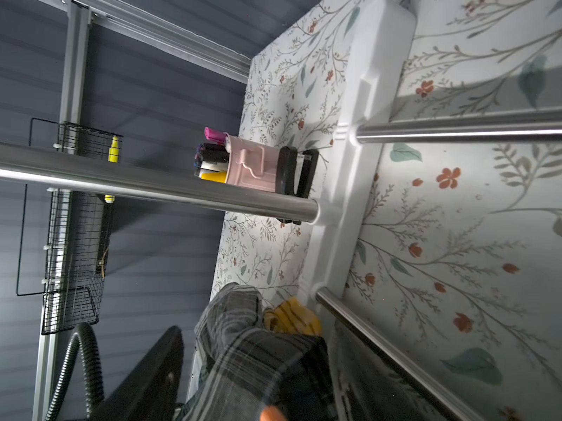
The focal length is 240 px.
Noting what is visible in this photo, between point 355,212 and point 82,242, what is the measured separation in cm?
63.0

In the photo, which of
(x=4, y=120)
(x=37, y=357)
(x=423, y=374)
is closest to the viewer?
(x=423, y=374)

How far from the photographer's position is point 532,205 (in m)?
0.156

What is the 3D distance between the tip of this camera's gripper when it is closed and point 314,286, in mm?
164

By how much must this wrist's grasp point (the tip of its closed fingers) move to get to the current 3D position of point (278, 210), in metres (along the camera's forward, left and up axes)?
(0.115, -0.005, 0.050)

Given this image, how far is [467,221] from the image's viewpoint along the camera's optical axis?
18.2cm

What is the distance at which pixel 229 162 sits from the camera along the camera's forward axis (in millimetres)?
305

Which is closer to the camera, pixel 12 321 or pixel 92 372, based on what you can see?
pixel 92 372

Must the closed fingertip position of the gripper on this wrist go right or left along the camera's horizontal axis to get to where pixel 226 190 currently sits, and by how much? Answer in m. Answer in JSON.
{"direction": "left", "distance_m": 0.037}

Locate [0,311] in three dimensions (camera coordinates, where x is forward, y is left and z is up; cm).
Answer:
(48.8, 65.0, -21.9)

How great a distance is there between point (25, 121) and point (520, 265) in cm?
76.9

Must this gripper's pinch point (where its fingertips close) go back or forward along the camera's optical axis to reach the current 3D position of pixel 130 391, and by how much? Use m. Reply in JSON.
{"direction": "back", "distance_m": 0.036}

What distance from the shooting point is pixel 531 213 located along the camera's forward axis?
0.156m

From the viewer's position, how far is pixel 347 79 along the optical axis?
0.235 metres

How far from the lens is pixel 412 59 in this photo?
22.9 centimetres

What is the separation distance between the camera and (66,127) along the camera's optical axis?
46.1 cm

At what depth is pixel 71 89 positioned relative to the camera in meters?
0.459

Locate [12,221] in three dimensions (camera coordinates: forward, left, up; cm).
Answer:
(46.7, 59.5, -2.3)

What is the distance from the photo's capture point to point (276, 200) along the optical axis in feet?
0.686

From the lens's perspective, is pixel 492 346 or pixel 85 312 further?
pixel 85 312

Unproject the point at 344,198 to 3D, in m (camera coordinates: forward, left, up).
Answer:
(0.240, -0.061, 0.011)

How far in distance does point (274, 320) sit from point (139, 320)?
0.586 metres

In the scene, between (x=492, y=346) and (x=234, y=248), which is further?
(x=234, y=248)

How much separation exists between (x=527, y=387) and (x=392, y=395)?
0.147 meters

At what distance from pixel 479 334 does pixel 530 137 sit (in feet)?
0.385

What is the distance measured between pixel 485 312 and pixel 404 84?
0.608 ft

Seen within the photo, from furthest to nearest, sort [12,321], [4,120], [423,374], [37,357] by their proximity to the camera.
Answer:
[37,357] → [12,321] → [4,120] → [423,374]
